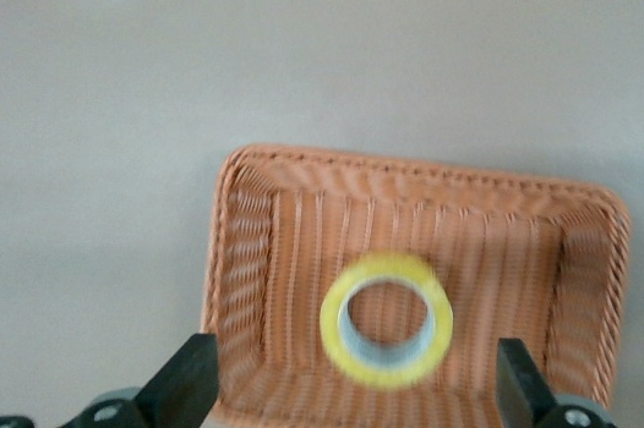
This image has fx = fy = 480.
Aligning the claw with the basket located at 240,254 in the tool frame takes 12.2 cm to the left and 2.3 cm down.
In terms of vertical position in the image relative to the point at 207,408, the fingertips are further up.
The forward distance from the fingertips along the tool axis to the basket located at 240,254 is 25.7 cm.
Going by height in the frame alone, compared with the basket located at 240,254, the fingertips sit lower.
